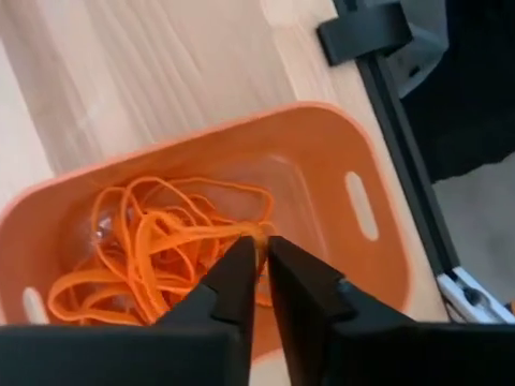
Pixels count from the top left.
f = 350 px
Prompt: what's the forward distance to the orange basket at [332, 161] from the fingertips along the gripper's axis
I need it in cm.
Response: 6.4 centimetres

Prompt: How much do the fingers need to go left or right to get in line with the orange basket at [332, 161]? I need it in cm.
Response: right: 3.9 centimetres

